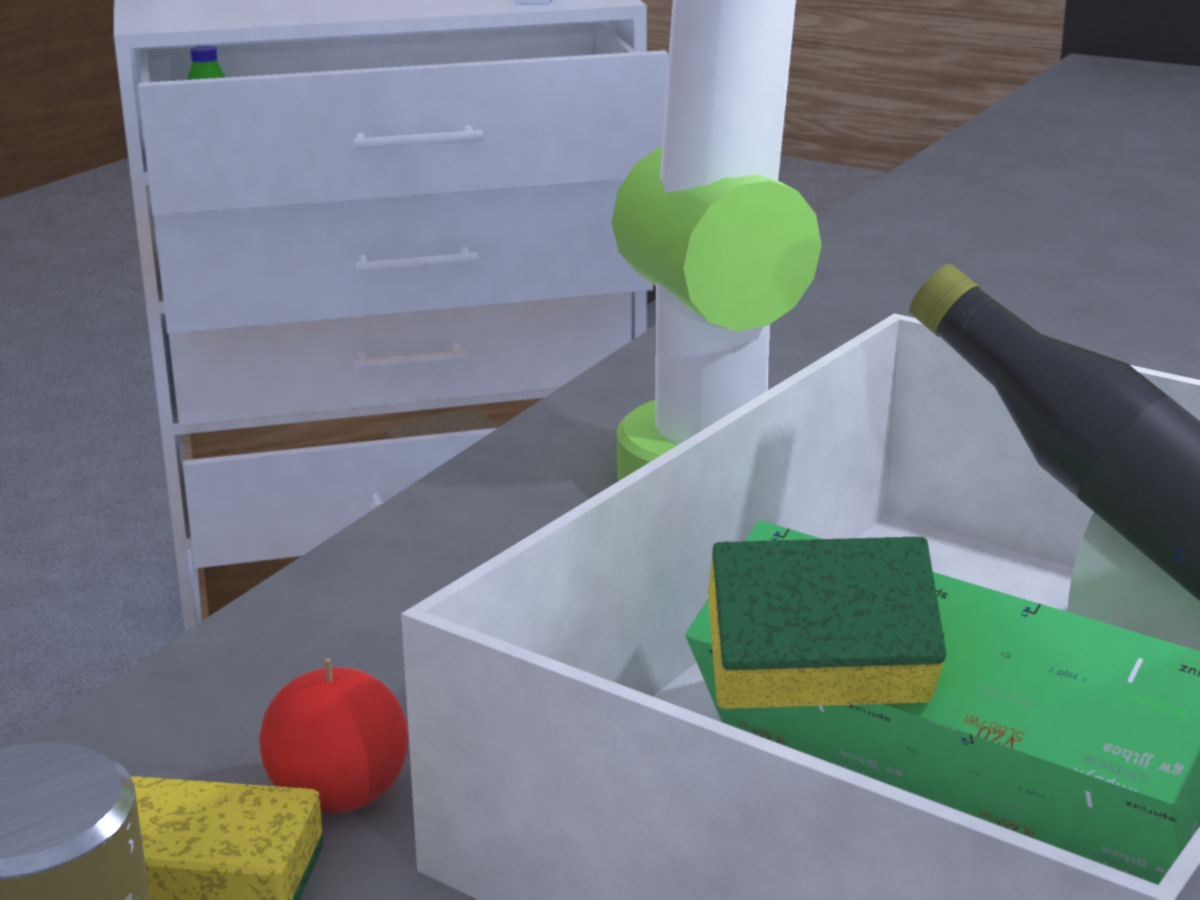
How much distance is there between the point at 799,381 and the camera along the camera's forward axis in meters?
0.907

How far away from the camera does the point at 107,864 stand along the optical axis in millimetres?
597

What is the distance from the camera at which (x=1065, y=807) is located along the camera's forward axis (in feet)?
2.364

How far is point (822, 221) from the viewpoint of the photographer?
1543 mm

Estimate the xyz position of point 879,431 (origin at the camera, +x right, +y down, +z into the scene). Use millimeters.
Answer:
(152, -10, 998)

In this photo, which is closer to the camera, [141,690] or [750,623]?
[750,623]

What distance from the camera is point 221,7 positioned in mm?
2142

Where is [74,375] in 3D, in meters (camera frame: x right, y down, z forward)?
(-0.919, -0.130, 3.209)

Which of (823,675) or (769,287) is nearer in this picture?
(823,675)

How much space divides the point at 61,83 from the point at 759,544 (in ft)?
12.759

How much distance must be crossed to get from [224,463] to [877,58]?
8.310ft

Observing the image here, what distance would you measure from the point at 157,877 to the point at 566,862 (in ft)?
0.526

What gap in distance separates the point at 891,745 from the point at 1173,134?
47.08 inches

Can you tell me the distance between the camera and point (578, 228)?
209.7cm

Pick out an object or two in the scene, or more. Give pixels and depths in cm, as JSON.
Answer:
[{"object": "bottle", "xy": [1084, 421], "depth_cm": 79.7}, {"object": "sponge", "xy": [824, 622], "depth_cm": 71.0}]

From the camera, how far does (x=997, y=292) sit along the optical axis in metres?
1.378

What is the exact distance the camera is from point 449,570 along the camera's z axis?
3.229ft

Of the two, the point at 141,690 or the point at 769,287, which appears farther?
the point at 769,287
